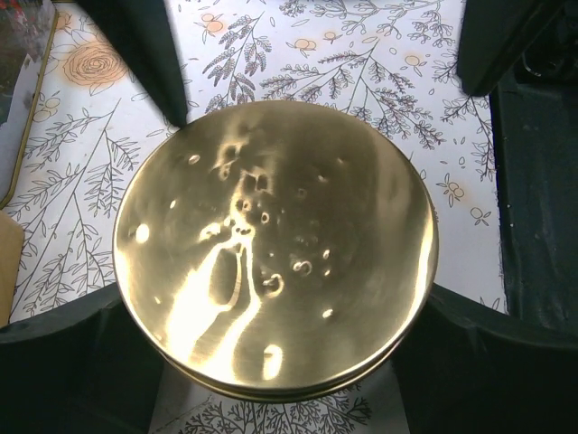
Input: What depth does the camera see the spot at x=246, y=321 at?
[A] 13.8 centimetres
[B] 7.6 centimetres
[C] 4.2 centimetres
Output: B
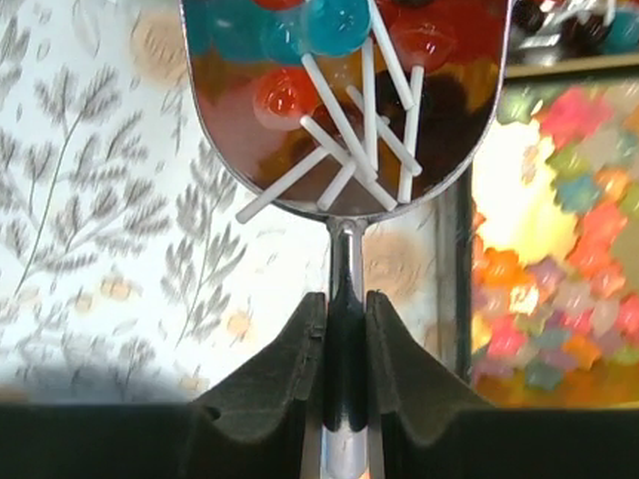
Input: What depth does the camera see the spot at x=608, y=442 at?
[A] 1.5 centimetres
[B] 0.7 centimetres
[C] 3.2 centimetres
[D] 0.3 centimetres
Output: C
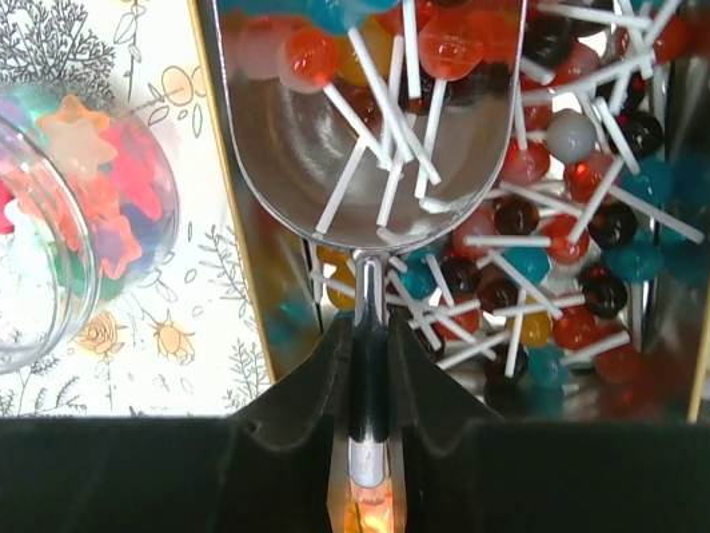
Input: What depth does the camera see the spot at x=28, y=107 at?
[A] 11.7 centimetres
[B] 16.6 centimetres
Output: B
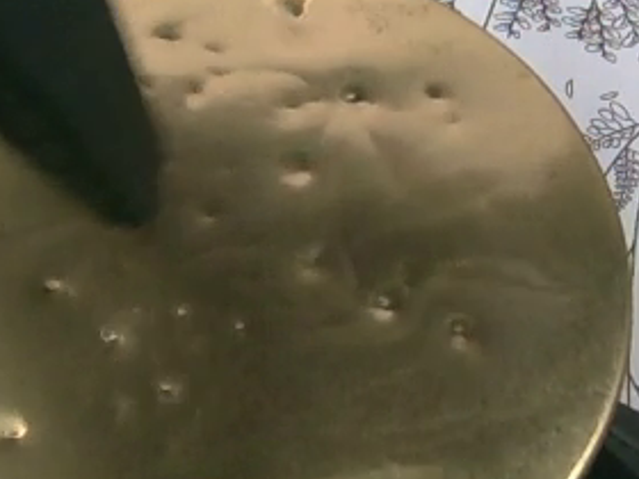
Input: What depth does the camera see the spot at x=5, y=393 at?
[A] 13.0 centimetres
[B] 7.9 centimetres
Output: B
